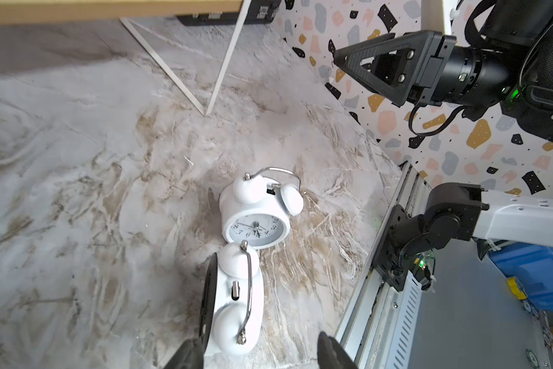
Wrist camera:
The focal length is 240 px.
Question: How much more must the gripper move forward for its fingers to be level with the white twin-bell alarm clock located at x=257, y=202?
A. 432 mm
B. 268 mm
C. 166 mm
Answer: C

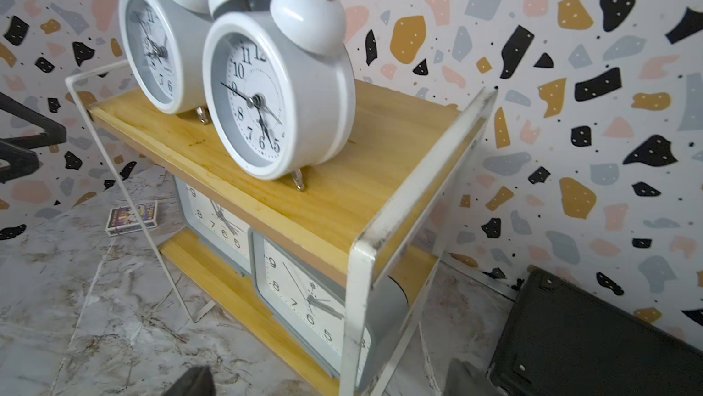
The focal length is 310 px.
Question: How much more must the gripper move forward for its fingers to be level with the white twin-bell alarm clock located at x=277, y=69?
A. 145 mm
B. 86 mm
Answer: B

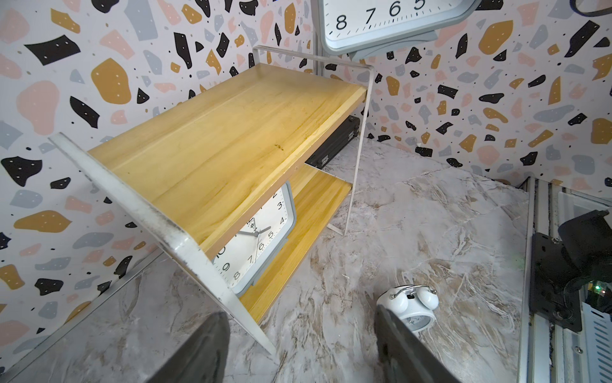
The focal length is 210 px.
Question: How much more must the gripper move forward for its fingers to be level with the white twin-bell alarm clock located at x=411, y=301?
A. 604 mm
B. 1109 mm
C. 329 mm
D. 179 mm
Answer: D

